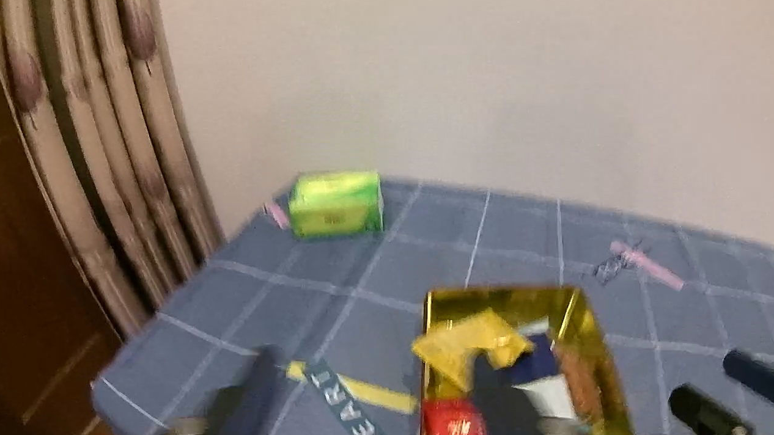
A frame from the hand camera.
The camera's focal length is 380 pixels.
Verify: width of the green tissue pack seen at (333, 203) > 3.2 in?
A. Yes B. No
A. Yes
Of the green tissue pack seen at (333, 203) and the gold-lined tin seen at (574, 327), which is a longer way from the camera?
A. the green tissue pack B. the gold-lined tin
A. the green tissue pack
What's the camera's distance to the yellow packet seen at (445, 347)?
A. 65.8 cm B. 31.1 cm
B. 31.1 cm
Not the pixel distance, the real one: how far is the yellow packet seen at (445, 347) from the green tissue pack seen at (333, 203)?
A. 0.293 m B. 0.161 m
A. 0.293 m
